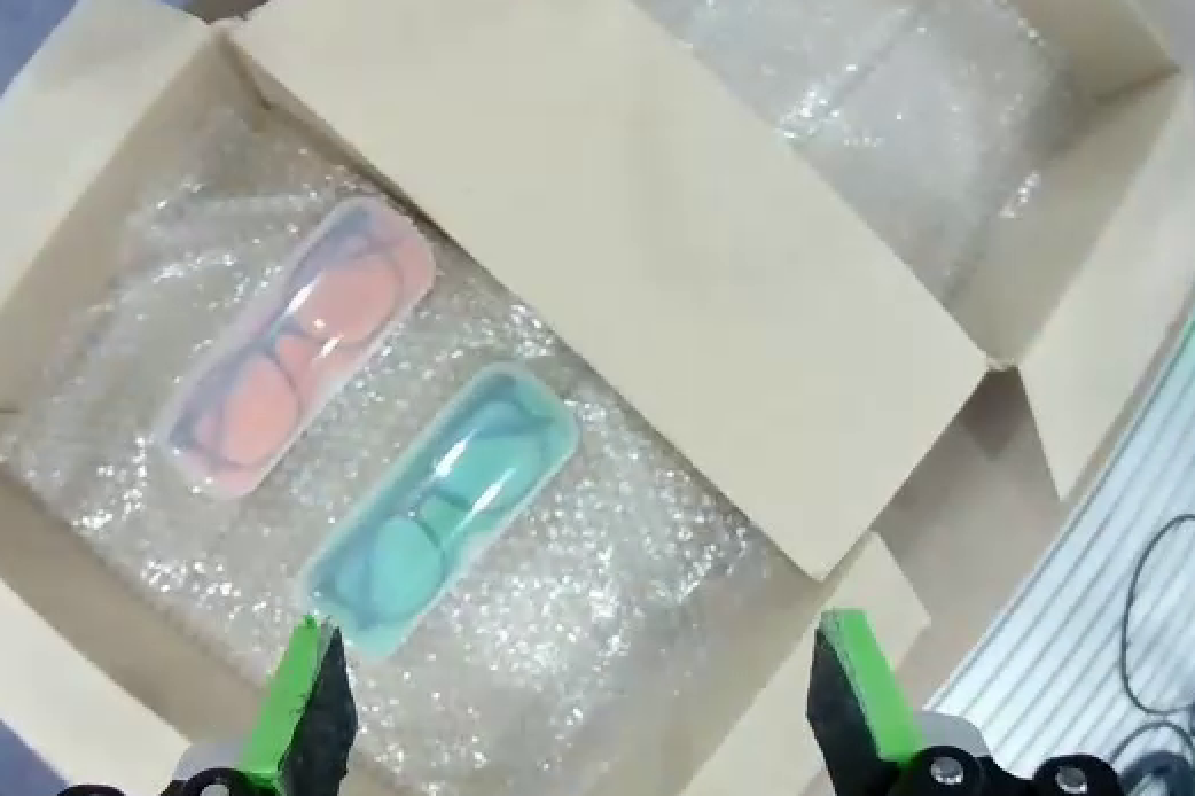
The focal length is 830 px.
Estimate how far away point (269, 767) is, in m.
0.103
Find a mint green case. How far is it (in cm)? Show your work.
Location: (503, 434)
Edges: (394, 466), (486, 549)
Size in the image = √((486 - 394)² + (549 - 466)²) = 124 px
Physical size ≈ 6.1 cm
Depth = focal length · physical size / size in the image = 830 · 6.1 / 124 = 40.8 cm
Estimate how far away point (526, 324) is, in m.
0.421
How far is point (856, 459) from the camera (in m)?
0.335
